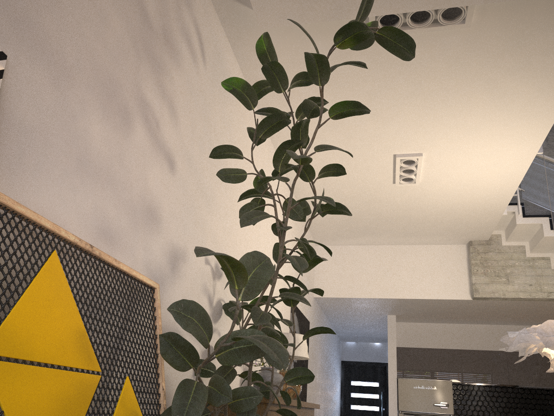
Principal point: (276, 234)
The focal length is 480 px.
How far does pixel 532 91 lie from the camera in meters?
3.73

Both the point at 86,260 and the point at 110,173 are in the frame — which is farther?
the point at 110,173

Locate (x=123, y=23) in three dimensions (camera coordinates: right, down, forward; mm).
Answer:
(-657, -901, 2046)

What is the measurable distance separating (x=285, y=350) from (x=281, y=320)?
129 cm

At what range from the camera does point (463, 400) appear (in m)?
7.99

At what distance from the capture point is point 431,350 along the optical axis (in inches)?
317

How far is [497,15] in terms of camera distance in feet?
10.0

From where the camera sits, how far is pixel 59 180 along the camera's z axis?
164 centimetres

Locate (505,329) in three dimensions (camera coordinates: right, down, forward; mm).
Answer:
(3931, 1635, 8238)

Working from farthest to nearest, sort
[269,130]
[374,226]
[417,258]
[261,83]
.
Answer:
[417,258] > [374,226] > [261,83] > [269,130]

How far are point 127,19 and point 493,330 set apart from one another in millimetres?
8023

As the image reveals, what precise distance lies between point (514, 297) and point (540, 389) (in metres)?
2.41

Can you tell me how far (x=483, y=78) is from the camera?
363cm

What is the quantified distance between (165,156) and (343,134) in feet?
7.96

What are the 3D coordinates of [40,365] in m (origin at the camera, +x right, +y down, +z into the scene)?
(-0.65, 0.36, 1.32)

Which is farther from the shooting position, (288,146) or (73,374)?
(288,146)

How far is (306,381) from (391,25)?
2.32 meters

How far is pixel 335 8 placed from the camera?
9.62ft

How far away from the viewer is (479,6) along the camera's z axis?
9.84 feet

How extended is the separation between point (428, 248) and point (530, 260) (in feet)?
4.44

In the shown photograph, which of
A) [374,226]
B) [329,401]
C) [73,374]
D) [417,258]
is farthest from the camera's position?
[329,401]

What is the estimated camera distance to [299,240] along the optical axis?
83.6 inches

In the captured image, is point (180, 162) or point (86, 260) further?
point (180, 162)
